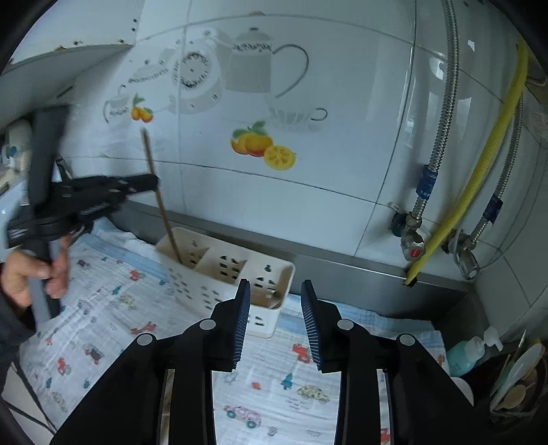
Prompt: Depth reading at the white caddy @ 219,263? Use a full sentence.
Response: The white caddy @ 219,263 is at a depth of 12.7 inches.

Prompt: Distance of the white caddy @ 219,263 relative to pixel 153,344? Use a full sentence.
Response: From pixel 153,344 to the white caddy @ 219,263 it is 10.4 inches.

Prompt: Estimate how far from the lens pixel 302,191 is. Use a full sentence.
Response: The distance between the lens and pixel 302,191 is 12.3 inches.

